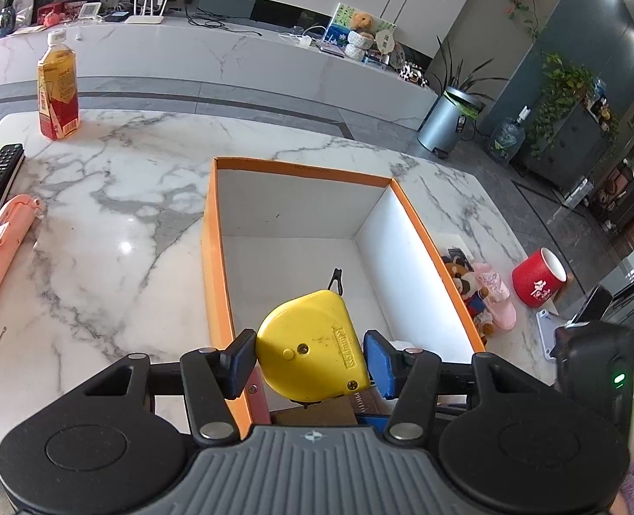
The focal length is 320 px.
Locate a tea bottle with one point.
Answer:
[58,87]

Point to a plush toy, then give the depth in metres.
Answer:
(476, 295), 0.409 metres

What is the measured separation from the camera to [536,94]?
208.4 cm

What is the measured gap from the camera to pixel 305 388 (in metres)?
0.13

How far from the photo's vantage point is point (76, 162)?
367 millimetres

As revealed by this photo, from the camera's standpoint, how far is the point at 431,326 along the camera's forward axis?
324 millimetres

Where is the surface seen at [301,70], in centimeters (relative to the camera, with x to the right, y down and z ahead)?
(-8.1, -103.0, 156.5)

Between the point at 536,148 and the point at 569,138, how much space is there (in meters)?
0.45

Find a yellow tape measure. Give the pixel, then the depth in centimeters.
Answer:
(312, 347), 13.2 centimeters

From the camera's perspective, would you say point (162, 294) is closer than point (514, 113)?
Yes

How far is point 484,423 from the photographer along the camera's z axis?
0.183ft

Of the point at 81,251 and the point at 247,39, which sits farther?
the point at 247,39

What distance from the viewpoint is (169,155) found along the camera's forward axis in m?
0.44

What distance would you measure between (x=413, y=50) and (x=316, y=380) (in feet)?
7.56

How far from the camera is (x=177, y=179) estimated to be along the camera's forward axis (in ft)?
1.37

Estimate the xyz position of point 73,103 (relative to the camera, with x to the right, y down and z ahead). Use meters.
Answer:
(-0.388, -0.247, 0.362)

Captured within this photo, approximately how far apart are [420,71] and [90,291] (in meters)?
2.22

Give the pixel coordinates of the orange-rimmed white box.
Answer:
[210,247]

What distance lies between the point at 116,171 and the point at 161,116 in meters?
0.18

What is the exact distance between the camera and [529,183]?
2.56 m

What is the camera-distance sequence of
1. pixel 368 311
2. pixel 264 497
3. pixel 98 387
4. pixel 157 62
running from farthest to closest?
pixel 157 62, pixel 368 311, pixel 98 387, pixel 264 497
